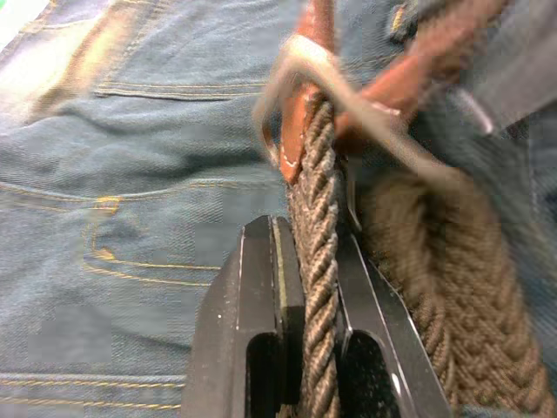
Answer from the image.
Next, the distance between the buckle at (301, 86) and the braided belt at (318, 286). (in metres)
It comes to 0.038 m.
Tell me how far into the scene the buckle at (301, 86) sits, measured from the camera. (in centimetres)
Around 6.6 cm.
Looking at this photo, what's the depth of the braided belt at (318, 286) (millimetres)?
I'd say 60 mm.
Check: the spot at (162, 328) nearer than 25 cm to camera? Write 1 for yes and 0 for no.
1
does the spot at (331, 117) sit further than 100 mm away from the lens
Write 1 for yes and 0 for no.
0
